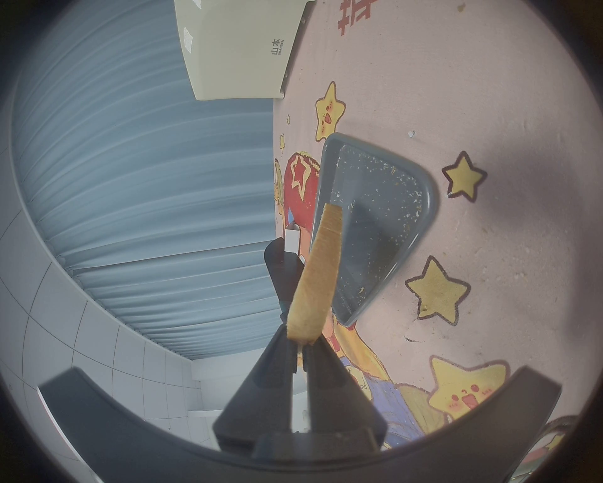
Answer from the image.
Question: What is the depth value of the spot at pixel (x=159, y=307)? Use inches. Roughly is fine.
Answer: about 52 in

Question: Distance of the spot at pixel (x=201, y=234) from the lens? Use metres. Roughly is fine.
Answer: about 1.02 m

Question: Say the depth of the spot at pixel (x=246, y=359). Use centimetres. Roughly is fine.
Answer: about 294 cm

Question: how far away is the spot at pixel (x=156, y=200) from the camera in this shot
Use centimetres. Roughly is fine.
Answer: about 74 cm

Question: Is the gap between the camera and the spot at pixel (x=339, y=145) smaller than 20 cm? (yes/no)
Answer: yes

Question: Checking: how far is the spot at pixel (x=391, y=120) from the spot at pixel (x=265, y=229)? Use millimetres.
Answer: about 1118 mm

